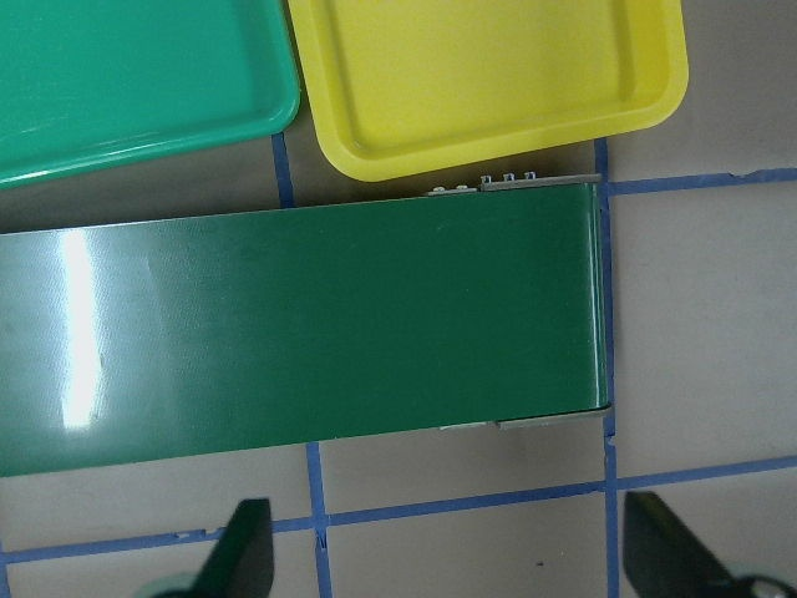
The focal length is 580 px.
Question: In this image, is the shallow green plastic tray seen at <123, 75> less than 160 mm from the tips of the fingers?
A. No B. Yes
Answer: A. No

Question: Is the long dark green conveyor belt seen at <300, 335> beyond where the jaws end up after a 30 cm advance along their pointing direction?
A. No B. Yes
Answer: A. No

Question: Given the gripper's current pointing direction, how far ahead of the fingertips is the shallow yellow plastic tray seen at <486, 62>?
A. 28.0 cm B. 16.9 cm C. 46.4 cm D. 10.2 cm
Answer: A. 28.0 cm

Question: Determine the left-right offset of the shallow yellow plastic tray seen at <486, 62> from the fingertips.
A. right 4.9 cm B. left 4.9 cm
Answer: A. right 4.9 cm

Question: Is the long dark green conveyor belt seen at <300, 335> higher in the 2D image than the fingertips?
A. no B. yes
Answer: B. yes

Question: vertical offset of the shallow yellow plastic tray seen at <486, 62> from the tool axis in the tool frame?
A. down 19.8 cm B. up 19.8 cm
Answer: B. up 19.8 cm

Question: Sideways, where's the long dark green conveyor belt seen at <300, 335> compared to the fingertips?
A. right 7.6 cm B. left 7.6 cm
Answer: B. left 7.6 cm

